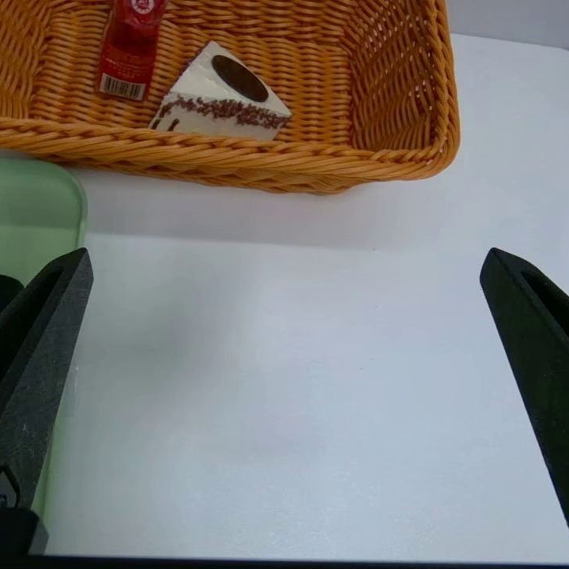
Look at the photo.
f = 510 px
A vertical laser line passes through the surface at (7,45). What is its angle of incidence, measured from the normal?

~71°

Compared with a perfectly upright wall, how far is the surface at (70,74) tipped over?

~88°

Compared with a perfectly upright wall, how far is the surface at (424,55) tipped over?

~12°

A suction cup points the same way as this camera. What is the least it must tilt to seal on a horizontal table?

~23°

